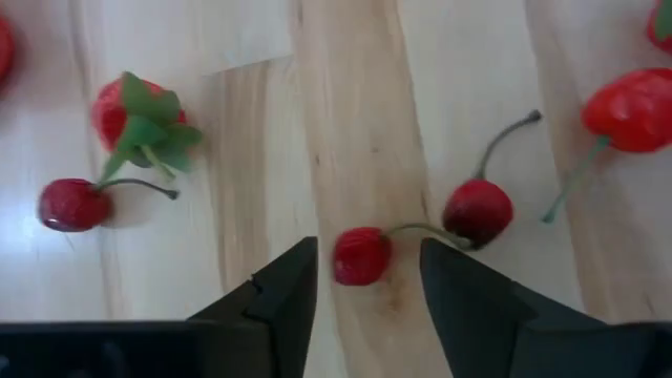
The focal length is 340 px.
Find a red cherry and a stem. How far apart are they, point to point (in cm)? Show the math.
Red cherry: pixel (362, 248), depth ≈ 11.3 cm
Stem: pixel (603, 142), depth ≈ 10.7 cm
Difference across the image ≈ 8.3 cm
Depth difference = 11.3 − 10.7 = 0.6 cm
Straight-line distance = √(difference across the image² + depth difference²) = √(8.3² + 0.6²) = 8.3 cm
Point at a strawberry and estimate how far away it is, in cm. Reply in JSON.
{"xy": [108, 111], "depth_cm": 11.7}
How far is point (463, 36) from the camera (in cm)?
12.5
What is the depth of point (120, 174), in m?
0.15
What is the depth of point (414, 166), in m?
0.13
